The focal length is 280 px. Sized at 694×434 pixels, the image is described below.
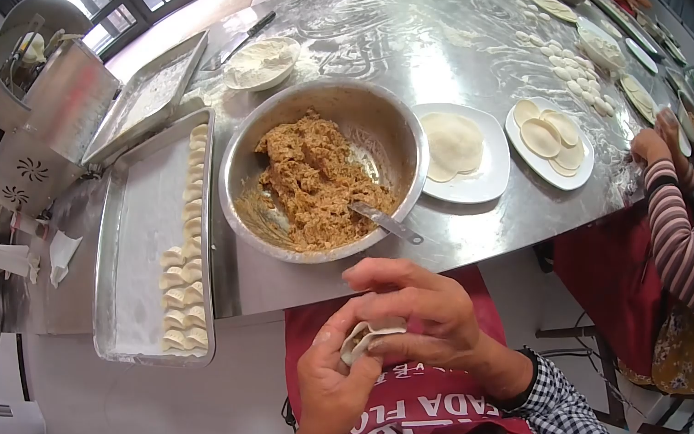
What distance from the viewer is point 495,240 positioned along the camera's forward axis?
0.364 m

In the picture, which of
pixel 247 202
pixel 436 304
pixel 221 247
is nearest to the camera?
pixel 436 304

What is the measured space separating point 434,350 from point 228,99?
59.6cm

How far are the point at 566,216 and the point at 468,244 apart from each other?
18.7 centimetres

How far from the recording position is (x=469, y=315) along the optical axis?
18.2 centimetres

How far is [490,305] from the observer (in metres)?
0.416

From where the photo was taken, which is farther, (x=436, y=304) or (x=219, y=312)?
(x=219, y=312)

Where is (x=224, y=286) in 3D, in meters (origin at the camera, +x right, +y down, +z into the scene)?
(-0.202, 0.113, 0.424)

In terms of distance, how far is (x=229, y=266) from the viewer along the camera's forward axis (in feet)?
1.442

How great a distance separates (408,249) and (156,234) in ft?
1.507

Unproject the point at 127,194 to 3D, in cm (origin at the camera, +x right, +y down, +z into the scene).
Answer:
(-50.9, -6.2, 50.8)

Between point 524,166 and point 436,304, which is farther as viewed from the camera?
point 524,166

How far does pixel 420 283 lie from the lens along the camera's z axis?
20.0 cm

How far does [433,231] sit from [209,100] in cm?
53.1

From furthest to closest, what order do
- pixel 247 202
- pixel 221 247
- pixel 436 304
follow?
1. pixel 221 247
2. pixel 247 202
3. pixel 436 304

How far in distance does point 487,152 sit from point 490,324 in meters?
0.270

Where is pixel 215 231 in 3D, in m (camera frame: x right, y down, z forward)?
(-0.221, 0.022, 0.436)

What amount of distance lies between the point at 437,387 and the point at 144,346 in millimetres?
496

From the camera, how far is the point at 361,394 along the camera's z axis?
0.567ft

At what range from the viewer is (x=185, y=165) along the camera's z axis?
1.621 feet

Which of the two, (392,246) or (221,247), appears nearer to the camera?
(392,246)

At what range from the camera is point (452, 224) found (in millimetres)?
380

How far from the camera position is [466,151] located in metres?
0.391
